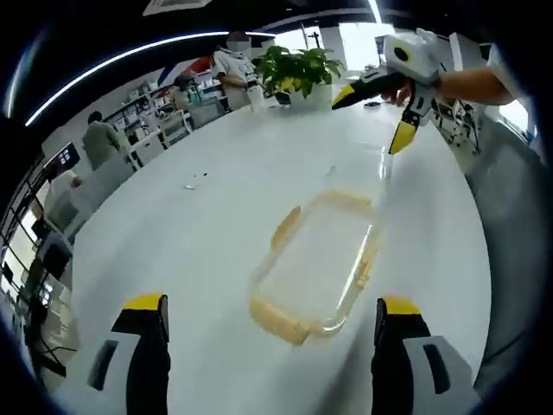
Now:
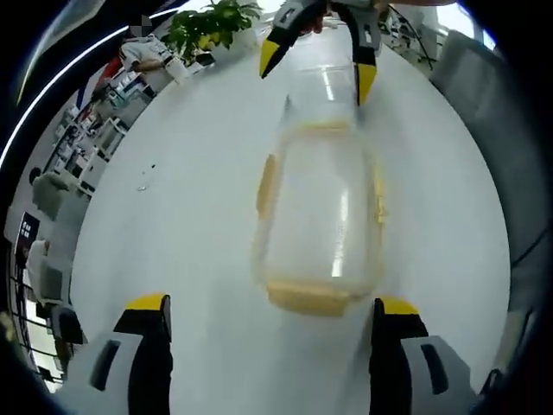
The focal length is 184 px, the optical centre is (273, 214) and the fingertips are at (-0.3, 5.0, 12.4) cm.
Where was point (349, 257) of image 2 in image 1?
[327, 303]
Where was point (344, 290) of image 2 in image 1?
[308, 324]
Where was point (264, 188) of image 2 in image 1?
[285, 226]
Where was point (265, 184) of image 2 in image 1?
[287, 224]
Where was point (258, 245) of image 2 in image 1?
[261, 270]
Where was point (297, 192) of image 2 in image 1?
[308, 242]
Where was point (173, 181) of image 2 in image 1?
[216, 194]
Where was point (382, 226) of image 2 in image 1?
[360, 288]
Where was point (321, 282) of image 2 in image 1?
[295, 313]
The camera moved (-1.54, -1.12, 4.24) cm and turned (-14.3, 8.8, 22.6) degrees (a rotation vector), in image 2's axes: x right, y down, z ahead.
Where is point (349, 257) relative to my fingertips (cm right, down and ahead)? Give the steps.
In image 1: (327, 303)
Lens distortion: too large to triangulate
Depth by eye ≈ 14.1 cm
Right of the camera ≈ 6.4 cm
Down from the camera ≈ 3.6 cm
Offset = (right, down, depth) − fingertips = (6.4, 3.6, 14.1) − (-0.3, 5.0, 12.4) = (6.7, -1.4, 1.7) cm
Between the fingers? no
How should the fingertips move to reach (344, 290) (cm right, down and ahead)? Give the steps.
In image 1: (308, 324)
Lens distortion: too large to triangulate
Depth by eye ≈ 13.1 cm
Right of the camera ≈ 5.7 cm
Down from the camera ≈ 6.1 cm
Offset = (right, down, depth) − fingertips = (5.7, 6.1, 13.1) − (-0.3, 5.0, 12.4) = (6.0, 1.1, 0.7) cm
Between the fingers? no
